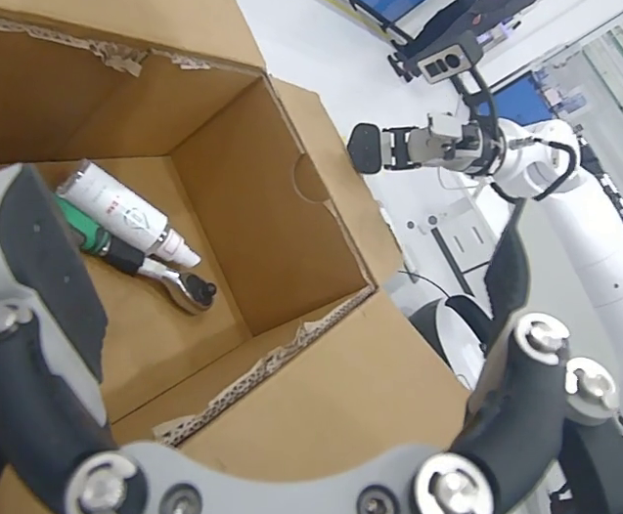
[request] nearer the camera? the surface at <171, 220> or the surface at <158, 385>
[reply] surface at <158, 385>
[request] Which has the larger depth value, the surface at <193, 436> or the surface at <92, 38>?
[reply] surface at <92, 38>
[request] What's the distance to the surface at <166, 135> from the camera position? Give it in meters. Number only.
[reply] 0.447
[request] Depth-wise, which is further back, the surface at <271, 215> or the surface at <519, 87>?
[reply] surface at <519, 87>
